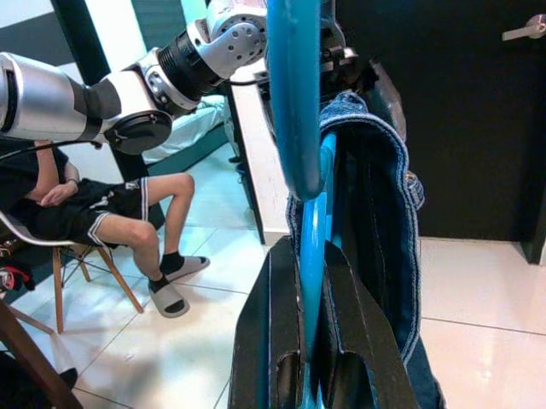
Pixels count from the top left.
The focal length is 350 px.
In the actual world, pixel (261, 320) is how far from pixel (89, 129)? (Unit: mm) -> 326 millimeters.
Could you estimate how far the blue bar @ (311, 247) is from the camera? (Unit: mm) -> 78 millimeters.
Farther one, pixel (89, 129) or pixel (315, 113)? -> Pixel (89, 129).
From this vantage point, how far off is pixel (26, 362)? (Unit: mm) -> 887 millimeters.
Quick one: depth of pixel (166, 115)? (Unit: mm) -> 359 millimeters.
